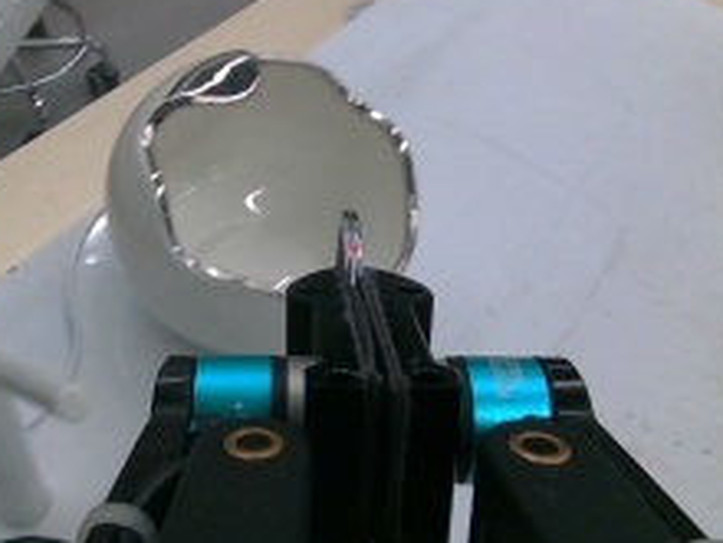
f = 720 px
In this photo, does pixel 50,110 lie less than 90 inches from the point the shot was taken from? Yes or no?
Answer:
yes
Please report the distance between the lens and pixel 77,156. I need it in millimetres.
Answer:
419
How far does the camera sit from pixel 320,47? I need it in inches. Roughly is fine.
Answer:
20
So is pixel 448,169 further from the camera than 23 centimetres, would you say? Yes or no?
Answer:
yes
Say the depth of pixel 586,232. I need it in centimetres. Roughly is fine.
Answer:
45
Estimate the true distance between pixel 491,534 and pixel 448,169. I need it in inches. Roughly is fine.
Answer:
16
